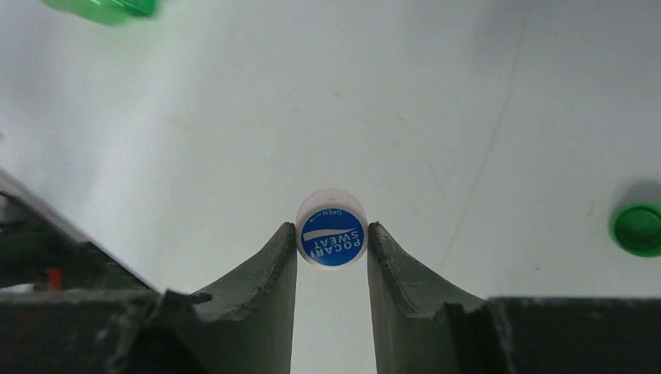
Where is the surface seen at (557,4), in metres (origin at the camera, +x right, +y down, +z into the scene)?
(0.141, -0.114, 0.222)

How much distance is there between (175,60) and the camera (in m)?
0.354

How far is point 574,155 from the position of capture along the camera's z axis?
0.218 metres

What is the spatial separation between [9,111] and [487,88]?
1.890 ft

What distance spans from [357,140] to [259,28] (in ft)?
0.448

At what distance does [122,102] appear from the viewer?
0.385m

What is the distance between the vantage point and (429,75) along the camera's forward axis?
254 millimetres

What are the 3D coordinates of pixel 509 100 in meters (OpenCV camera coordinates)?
(0.116, -0.056, 0.233)

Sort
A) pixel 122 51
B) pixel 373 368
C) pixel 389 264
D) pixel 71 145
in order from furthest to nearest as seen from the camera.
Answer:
pixel 71 145 → pixel 122 51 → pixel 373 368 → pixel 389 264

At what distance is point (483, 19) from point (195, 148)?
10.35 inches

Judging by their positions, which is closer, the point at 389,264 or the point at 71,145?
the point at 389,264

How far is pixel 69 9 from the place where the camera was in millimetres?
355

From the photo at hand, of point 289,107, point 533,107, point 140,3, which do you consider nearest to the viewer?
point 533,107

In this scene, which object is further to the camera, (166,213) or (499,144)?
(166,213)

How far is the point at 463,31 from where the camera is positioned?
0.245 meters

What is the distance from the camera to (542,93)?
22.5 cm

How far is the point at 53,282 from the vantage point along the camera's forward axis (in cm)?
42.0

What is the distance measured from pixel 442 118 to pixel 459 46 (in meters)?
0.050

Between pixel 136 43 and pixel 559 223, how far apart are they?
0.415 m

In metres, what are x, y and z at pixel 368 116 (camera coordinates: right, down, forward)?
(0.029, -0.053, 0.272)

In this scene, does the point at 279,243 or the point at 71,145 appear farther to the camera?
the point at 71,145

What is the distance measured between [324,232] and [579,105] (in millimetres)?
187

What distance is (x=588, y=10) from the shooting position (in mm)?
216
